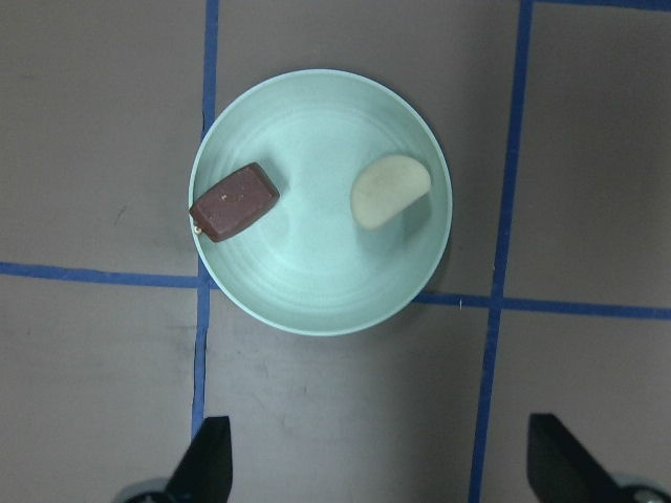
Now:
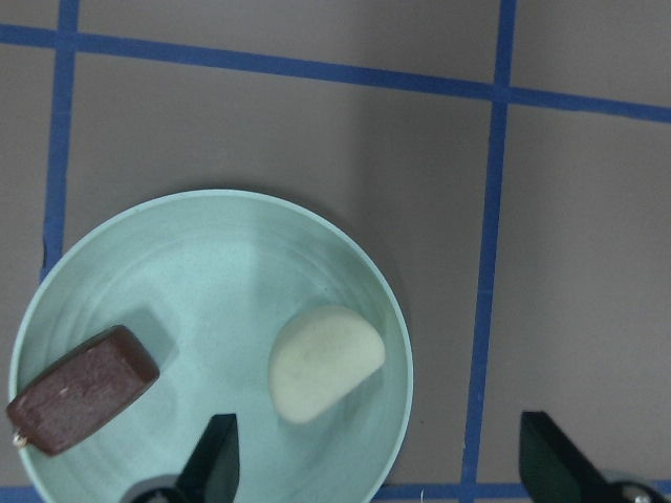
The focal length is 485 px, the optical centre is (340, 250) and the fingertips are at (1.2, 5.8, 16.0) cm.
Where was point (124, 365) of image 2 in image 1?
[259, 184]
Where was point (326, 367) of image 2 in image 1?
[389, 189]
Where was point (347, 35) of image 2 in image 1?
out of view
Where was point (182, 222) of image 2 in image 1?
[292, 96]
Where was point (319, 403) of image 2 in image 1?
[384, 214]
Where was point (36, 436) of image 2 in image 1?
[207, 225]
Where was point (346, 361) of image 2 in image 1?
[403, 185]
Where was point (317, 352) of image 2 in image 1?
[383, 178]
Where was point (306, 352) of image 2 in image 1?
[375, 179]
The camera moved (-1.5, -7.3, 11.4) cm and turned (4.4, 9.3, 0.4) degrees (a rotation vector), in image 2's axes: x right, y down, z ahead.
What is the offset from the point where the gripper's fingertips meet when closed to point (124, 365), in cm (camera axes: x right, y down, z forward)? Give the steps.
In image 1: (259, 184)
Lens distortion: small
Without the rotation = (259, 184) rotated by (-4.4, -9.3, -0.4) degrees = (176, 221)
Disparity in y = 221 − 365 = -144 px
Pixels from centre = 221 − 250 = -29 px
Depth = (focal length × move down − pixels from centre × move ahead) / disparity = (485 × (-7.3) − (-29) × 11.4) / (-144) = (-3540.5 − (-330.6)) / (-144) = -3209.9 / (-144) = 22.3 cm
Right of the camera = (x − centre x) × depth / focal length = (124 − 340) × 22.3 / 485 = -9.9 cm
Down from the camera = (y − centre y) × depth / focal length = (365 − 250) × 22.3 / 485 = 5.3 cm
Offset = (right, down, depth) − fingertips = (-9.9, 5.3, 22.3) − (1.2, 5.8, 16.0) = (-11.1, -0.5, 6.3) cm
Between the fingers? no
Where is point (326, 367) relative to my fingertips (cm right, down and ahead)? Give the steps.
In image 1: (389, 189)
Lens distortion: small
Without the rotation = (389, 189) rotated by (-4.4, -9.3, -0.4) degrees = (310, 227)
Disparity in y = 227 − 367 = -140 px
Pixels from centre = 227 − 250 = -23 px
Depth = (focal length × move down − pixels from centre × move ahead) / disparity = (485 × (-7.3) − (-23) × 11.4) / (-140) = (-3540.5 − (-262.2)) / (-140) = -3278.3 / (-140) = 23.4 cm
Right of the camera = (x − centre x) × depth / focal length = (326 − 340) × 23.4 / 485 = -0.7 cm
Down from the camera = (y − centre y) × depth / focal length = (367 − 250) × 23.4 / 485 = 5.6 cm
Offset = (right, down, depth) − fingertips = (-0.7, 5.6, 23.4) − (1.2, 5.8, 16.0) = (-1.9, -0.2, 7.4) cm
Between the fingers? no
